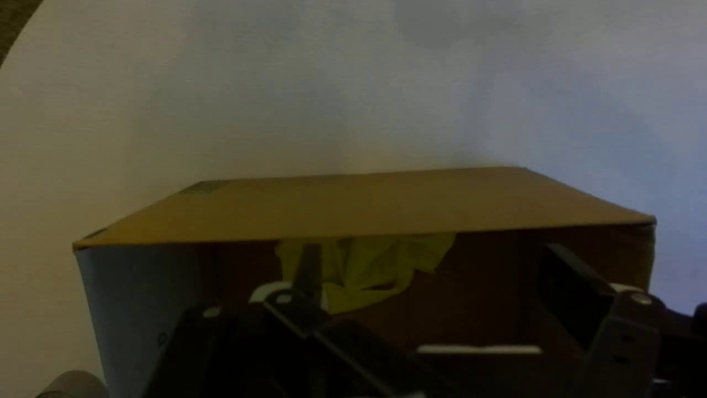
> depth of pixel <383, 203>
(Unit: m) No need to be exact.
Approximately 0.39 m.
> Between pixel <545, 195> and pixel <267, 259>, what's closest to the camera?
Pixel <545, 195>.
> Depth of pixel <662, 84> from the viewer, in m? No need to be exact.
Approximately 0.53 m.
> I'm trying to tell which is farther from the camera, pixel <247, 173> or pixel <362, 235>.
Pixel <247, 173>.
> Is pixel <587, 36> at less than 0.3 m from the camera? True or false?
False.
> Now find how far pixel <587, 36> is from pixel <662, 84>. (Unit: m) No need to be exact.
Approximately 0.12 m.
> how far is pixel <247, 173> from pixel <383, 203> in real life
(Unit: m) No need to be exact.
Approximately 0.26 m.
